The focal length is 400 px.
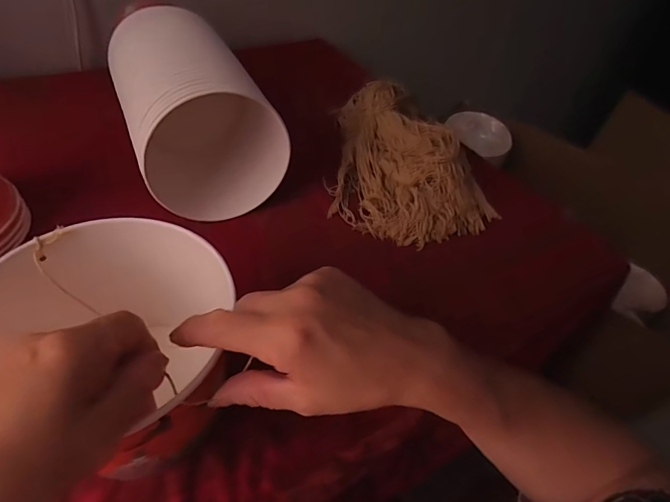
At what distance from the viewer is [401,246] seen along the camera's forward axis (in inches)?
19.88

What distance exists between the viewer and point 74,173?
73.8cm

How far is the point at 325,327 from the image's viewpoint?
0.209 m

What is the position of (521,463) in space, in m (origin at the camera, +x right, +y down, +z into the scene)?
(0.127, 0.145, 0.276)

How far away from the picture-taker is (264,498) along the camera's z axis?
0.308m

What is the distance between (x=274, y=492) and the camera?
31.2cm

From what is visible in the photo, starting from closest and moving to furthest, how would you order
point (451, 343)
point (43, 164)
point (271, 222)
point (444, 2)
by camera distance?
point (451, 343) → point (271, 222) → point (43, 164) → point (444, 2)

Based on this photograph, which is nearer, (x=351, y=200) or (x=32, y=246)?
(x=32, y=246)

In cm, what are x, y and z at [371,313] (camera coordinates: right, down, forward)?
(2.1, 3.6, 23.0)

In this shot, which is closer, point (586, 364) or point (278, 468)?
point (278, 468)

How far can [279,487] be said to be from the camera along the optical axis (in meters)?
0.316

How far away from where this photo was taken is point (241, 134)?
55.3 centimetres

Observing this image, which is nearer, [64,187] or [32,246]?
[32,246]

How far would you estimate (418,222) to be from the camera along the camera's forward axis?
512mm

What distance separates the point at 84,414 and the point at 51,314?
138mm

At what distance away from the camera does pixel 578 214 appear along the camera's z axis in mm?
1021

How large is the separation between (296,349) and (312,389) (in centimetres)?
2.6

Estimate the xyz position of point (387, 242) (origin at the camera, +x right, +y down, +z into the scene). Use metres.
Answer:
(0.067, -0.010, 0.507)

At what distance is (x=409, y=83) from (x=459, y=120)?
1.563 feet

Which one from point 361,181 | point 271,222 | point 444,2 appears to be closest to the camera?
point 271,222

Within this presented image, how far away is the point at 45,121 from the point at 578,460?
0.872 m

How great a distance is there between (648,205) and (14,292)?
0.971m
